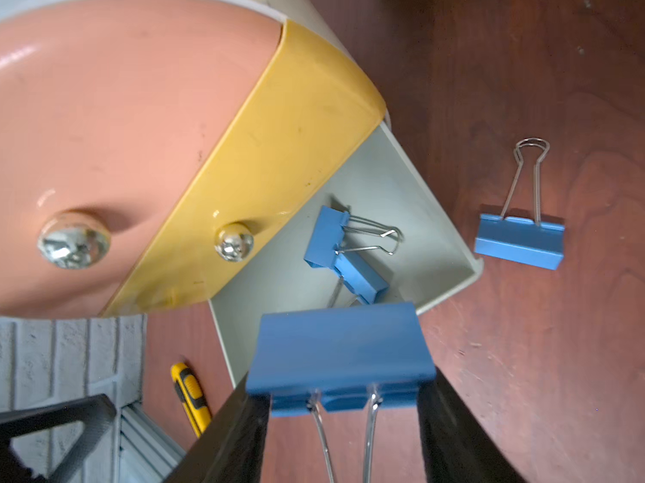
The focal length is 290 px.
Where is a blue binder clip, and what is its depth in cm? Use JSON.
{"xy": [513, 239], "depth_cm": 20.1}
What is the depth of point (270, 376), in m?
0.078
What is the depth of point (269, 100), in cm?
11.8
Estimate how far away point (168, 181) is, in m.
0.123
